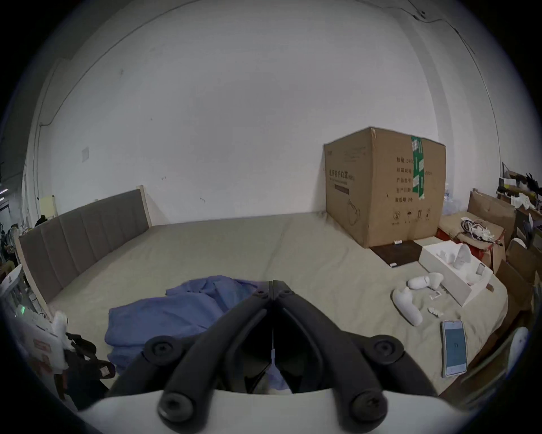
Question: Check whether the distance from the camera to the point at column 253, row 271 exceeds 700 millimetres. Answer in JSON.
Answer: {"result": false}

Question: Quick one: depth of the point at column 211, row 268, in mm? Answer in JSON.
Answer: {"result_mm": 560}

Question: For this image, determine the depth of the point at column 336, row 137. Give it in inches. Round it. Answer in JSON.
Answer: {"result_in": 40}

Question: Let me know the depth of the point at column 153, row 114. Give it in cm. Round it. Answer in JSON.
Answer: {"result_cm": 94}

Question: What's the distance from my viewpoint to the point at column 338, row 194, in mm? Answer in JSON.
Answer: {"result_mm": 894}

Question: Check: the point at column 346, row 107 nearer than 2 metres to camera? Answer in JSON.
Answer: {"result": true}

